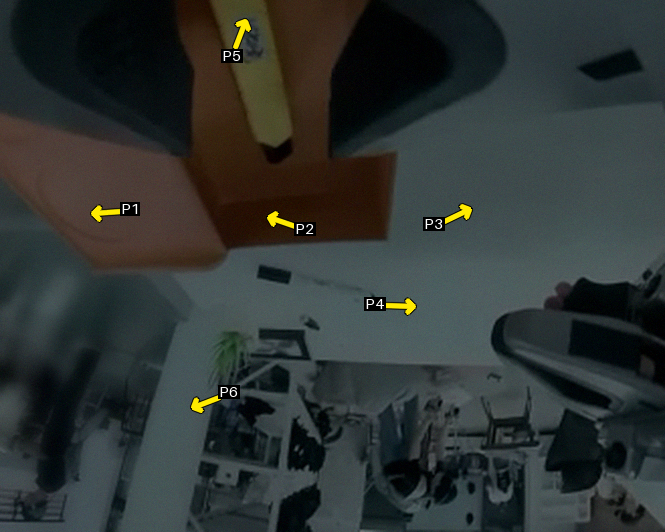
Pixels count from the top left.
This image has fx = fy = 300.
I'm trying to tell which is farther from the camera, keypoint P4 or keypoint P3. Keypoint P4.
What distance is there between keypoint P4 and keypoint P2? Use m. 0.247 m.
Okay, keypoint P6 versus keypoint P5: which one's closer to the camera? Keypoint P5.
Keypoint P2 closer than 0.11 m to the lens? No.
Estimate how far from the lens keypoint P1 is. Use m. 0.181 m.
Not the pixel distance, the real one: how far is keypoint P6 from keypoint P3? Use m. 1.574 m.
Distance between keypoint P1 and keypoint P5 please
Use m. 0.165 m.
